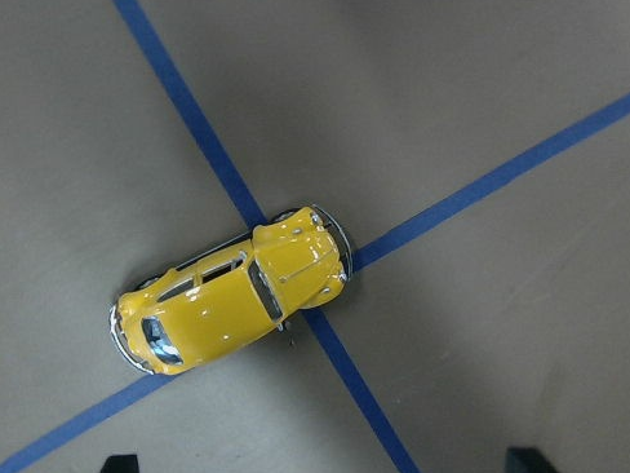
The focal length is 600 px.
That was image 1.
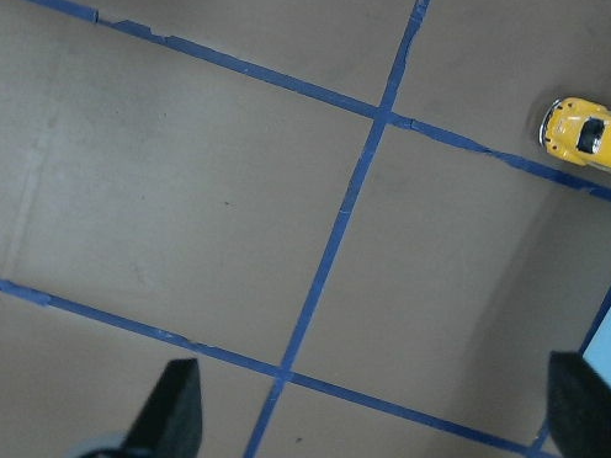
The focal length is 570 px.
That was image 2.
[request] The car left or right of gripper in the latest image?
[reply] Right.
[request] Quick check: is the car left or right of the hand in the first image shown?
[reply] Left.
